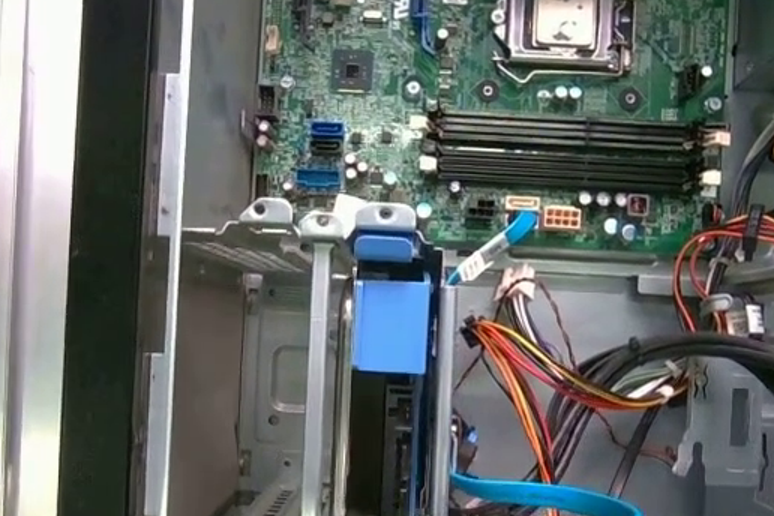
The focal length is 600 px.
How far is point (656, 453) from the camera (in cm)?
32.9
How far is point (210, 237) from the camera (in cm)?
18.7
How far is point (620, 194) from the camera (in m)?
0.31
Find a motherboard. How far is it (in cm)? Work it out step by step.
Pixel: (474, 90)
Edge pixels: (258, 93), (724, 106)
Size in the image = sqrt((724 - 258)^2 + (106 - 93)^2) = 466 px
Actual size: about 24.9 cm
Distance from the camera = focal length * actual size / size in the image = 600 * 24.9 / 466 = 32.1 cm
